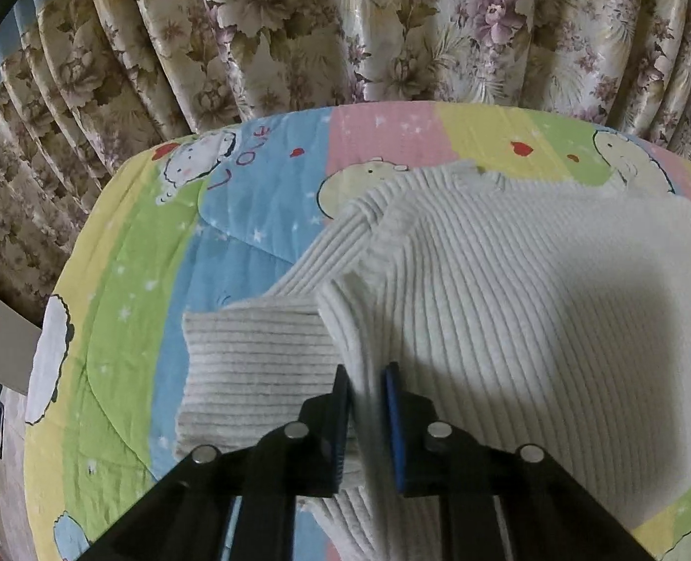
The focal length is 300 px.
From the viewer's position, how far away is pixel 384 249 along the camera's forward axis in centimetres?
16.6

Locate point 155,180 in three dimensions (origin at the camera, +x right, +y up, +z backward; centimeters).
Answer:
(-21.9, 11.6, -28.6)

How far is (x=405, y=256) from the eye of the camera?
161 millimetres

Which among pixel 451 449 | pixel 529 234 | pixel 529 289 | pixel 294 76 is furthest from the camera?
pixel 294 76

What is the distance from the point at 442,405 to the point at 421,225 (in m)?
0.105

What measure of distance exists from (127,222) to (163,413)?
0.694ft

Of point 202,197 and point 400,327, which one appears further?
point 202,197

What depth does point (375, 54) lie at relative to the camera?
15.63 inches

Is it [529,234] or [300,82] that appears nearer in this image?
[529,234]

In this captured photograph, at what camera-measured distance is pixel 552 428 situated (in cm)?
10.2

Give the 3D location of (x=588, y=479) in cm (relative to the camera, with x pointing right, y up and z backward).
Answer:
(11.5, -9.5, -8.6)

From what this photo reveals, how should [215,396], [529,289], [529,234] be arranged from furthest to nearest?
[529,234]
[529,289]
[215,396]

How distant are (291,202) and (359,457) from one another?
0.185 metres

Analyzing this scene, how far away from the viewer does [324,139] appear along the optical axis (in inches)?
10.66

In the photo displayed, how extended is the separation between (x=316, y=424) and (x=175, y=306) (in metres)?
0.159

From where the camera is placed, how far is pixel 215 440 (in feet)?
0.343

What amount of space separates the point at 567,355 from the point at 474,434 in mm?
64

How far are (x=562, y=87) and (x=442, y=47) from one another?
251 mm

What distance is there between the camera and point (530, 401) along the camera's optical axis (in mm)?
110

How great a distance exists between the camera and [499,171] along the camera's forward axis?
21.7 cm

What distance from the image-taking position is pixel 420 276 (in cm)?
15.3

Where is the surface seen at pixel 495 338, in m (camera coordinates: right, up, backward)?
(0.070, -0.027, -0.128)

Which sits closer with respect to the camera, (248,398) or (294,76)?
(248,398)
